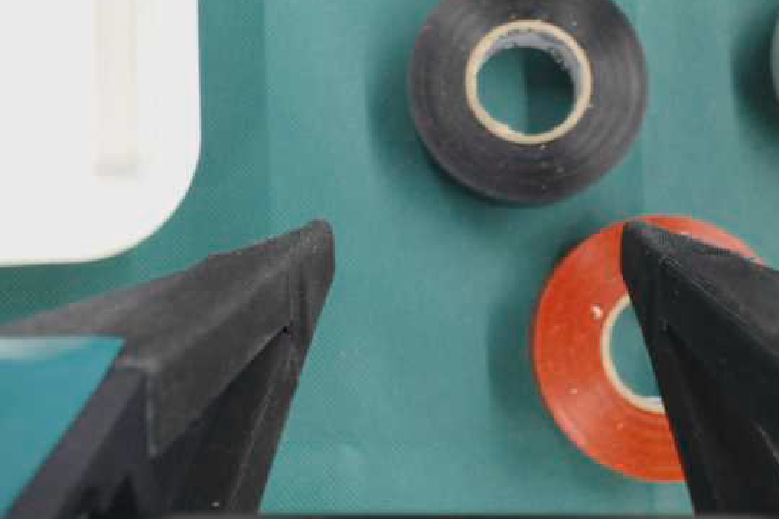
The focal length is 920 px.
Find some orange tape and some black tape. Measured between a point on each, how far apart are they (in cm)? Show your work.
Orange tape: pixel (621, 427), depth: about 25.5 cm
Black tape: pixel (508, 170), depth: about 26.2 cm
Offset across the image: about 7.8 cm
Depth offset = 26.2 - 25.5 = 0.7 cm
Total distance = sqrt(offset across the image^2 + depth offset^2) = sqrt(7.8^2 + 0.7^2) = 7.8 cm
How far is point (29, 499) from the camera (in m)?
0.078
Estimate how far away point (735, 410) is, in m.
0.127
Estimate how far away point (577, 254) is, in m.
0.260
